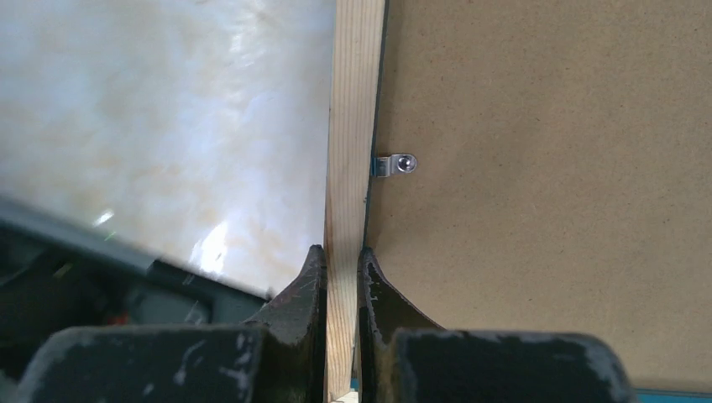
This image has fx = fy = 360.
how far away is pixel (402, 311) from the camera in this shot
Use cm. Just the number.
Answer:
8.4
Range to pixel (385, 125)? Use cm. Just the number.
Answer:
14.9
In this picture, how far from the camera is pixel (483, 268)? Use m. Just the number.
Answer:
0.173
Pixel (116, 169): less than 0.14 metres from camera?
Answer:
no
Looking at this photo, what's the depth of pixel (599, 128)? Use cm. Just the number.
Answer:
14.8
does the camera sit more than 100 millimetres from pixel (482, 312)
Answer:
yes
